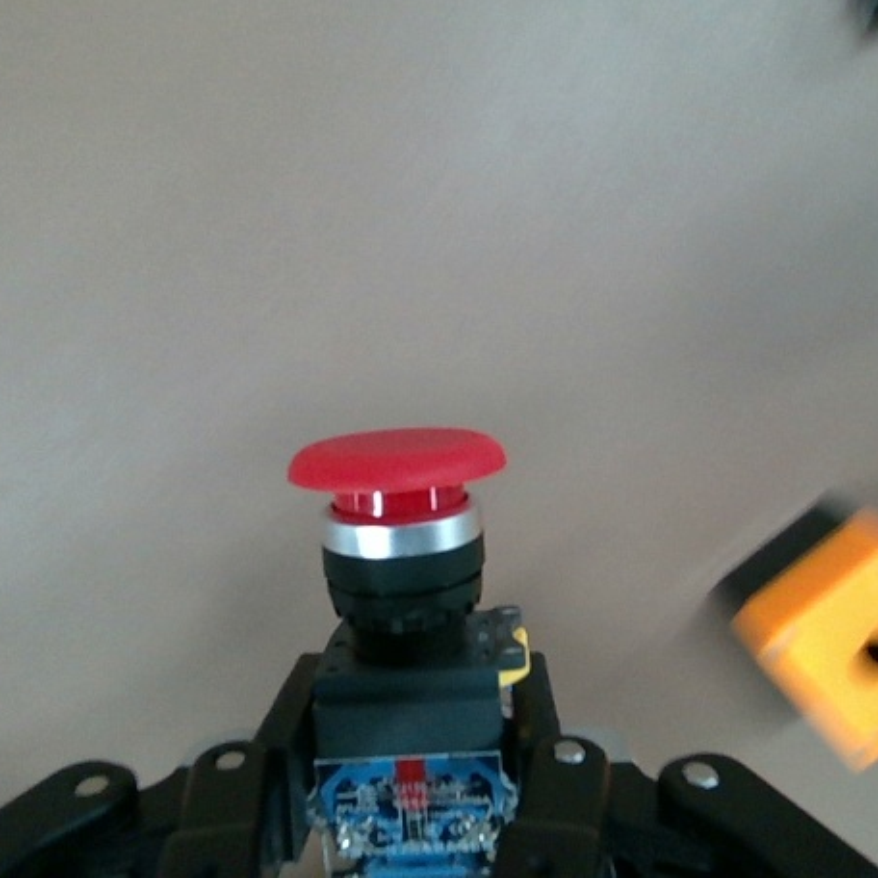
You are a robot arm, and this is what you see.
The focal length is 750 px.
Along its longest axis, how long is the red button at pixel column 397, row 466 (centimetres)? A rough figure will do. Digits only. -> 4
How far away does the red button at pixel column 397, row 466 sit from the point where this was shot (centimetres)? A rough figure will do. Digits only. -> 13
